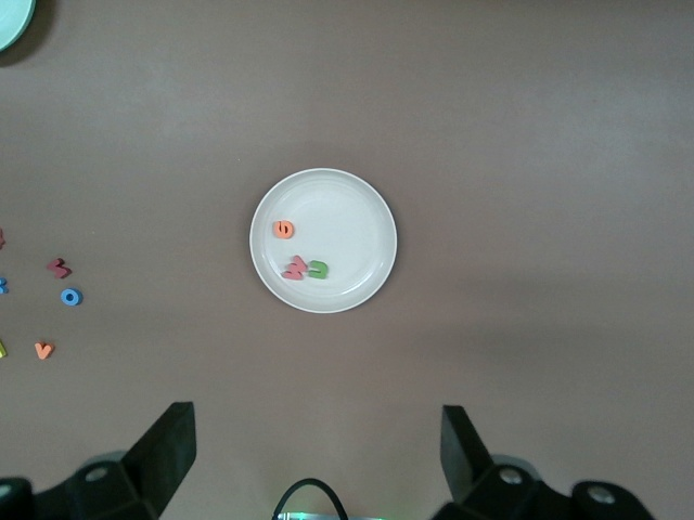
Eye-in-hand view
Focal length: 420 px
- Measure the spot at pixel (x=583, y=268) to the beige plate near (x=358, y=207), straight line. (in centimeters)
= 33.7
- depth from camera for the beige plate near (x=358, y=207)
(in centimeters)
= 57.5
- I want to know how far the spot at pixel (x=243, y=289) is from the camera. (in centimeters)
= 60.8
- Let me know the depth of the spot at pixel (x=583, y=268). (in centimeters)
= 60.0
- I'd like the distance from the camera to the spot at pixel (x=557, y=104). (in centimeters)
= 55.2
